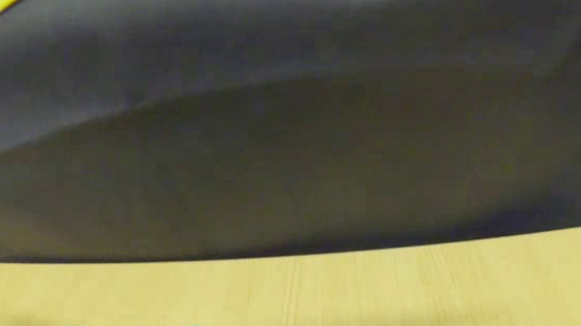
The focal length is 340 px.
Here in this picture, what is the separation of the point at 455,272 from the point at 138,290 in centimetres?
28.5

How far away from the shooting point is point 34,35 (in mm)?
203

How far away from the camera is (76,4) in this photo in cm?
19.4

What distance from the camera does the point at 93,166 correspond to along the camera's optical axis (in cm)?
25.5

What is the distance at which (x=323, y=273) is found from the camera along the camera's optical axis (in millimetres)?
263

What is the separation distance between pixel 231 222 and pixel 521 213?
0.268 meters

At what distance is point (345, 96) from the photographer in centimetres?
22.1

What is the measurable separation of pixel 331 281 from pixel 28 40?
1.153 feet

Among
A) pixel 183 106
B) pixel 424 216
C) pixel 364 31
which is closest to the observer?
pixel 364 31

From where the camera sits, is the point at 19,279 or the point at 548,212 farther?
the point at 19,279

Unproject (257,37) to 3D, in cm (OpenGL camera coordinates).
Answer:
(-2.0, 9.4, -20.4)

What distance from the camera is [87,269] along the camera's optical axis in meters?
0.309

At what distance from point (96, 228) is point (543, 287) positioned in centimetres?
42.1

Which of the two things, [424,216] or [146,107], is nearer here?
[146,107]

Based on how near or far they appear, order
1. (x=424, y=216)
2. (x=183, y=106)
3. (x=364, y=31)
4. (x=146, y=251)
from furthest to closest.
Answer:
(x=146, y=251), (x=424, y=216), (x=183, y=106), (x=364, y=31)

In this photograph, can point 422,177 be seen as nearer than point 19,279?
Yes

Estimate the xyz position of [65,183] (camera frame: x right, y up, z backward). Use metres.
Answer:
(-0.210, -0.011, -0.266)

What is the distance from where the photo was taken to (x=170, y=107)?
0.754ft

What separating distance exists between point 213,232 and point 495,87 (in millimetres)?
269

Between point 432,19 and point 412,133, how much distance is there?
0.095 metres

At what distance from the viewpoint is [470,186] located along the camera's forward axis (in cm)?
24.8

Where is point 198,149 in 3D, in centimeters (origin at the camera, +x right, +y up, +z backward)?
(-6.8, 1.3, -24.6)

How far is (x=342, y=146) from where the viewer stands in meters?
0.240
